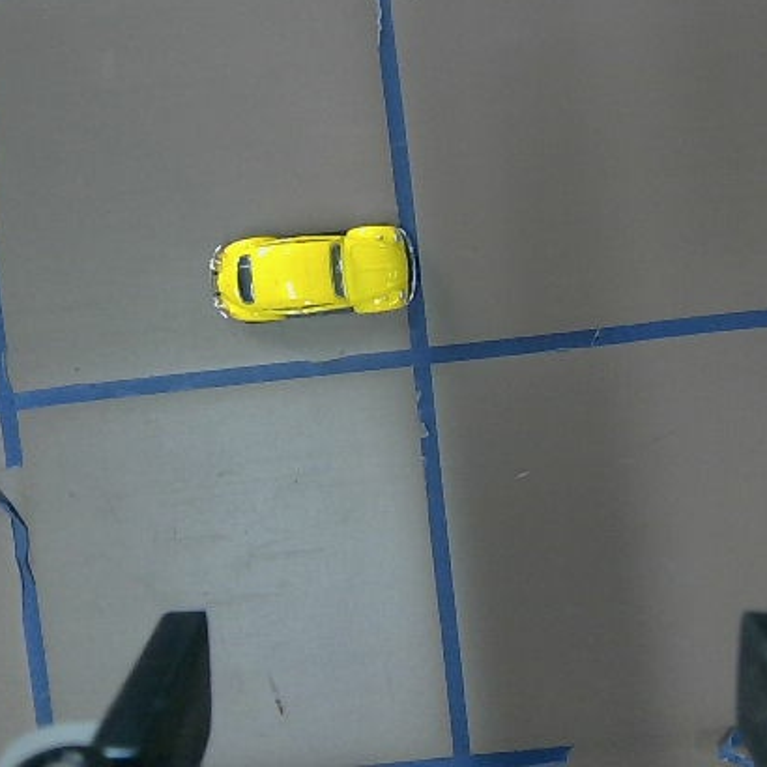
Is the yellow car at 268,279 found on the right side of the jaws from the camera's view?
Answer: No.
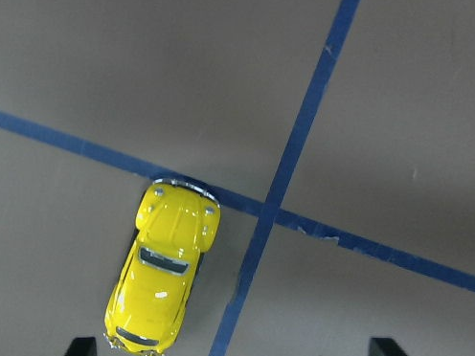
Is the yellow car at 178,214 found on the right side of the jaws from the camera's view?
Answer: No.
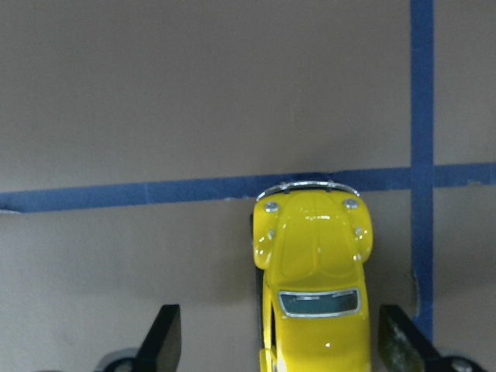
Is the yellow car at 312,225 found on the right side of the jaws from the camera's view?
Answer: Yes.
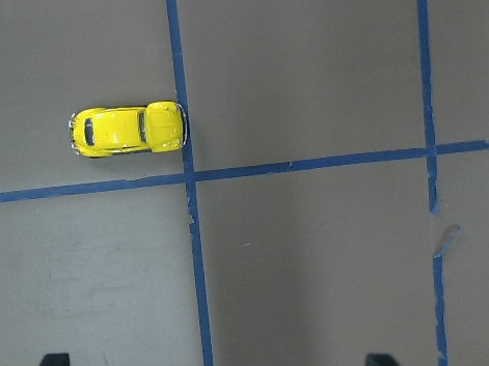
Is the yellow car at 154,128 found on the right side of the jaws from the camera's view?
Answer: No.
